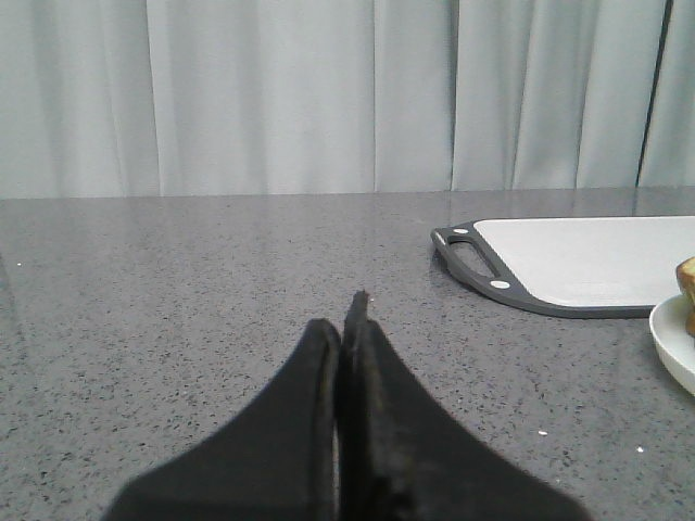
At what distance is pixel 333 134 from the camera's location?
0.763m

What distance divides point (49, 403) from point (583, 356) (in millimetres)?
316

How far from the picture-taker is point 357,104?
75.2 centimetres

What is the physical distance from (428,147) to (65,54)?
1.667 feet

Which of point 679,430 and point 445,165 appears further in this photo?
point 445,165

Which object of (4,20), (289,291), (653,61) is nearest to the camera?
(289,291)

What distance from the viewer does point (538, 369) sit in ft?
1.057

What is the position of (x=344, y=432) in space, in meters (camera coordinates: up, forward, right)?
(-0.038, 0.104, -0.001)

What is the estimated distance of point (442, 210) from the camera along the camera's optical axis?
69.0 centimetres

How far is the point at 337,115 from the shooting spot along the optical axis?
0.755 meters

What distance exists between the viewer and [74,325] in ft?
1.279

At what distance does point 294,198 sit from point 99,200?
282 millimetres

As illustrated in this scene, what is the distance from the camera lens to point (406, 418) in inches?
3.08

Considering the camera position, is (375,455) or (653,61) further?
(653,61)

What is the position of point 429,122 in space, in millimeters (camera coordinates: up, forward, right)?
(164, 765, 116)

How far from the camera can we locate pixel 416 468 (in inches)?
2.52

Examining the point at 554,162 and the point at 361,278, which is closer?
the point at 361,278

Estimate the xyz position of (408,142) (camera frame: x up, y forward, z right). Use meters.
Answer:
(0.136, 0.773, 0.087)

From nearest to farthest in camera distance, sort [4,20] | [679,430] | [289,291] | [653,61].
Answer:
[679,430] < [289,291] < [4,20] < [653,61]

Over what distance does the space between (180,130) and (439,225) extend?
1.277 feet

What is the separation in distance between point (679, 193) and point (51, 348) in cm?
78.4

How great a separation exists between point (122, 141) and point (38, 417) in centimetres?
54.2

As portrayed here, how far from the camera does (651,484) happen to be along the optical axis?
23.3cm
